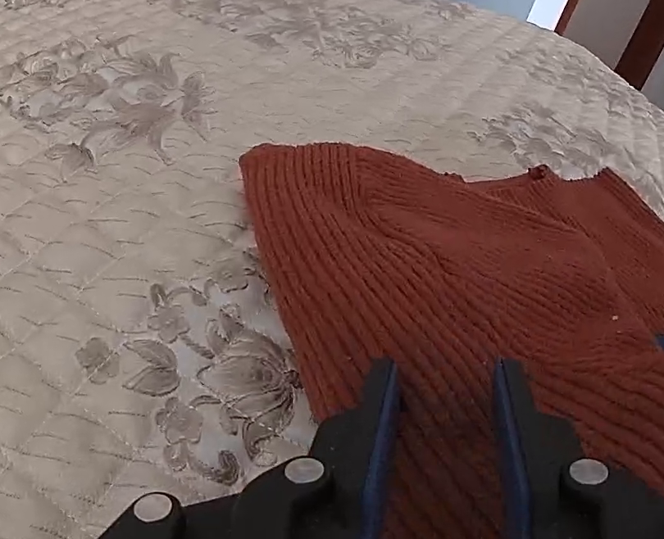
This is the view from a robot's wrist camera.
Give a pixel on the quilted white tablecloth, and its distance along the optical axis in metres. Write "absent" for anything that's not in the picture.
(41, 204), 0.185 m
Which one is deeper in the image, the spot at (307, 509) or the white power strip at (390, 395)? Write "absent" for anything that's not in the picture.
absent
What's the length of the vector from the spot at (179, 534) to the spot at (598, 407)?
0.103 m
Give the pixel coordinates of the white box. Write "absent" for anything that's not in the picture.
absent
